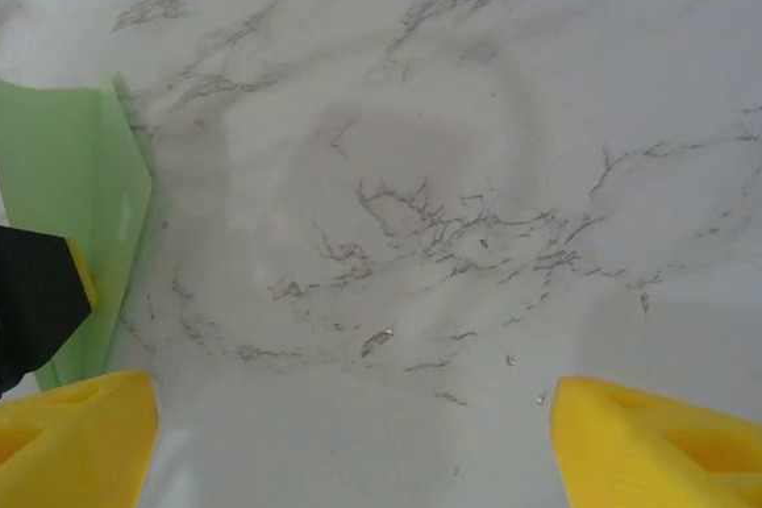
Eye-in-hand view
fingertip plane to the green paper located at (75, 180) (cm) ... 19.0
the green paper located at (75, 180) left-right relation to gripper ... left
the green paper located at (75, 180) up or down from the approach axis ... down
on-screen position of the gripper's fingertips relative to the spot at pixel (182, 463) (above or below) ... above
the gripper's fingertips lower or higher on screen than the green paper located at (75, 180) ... lower
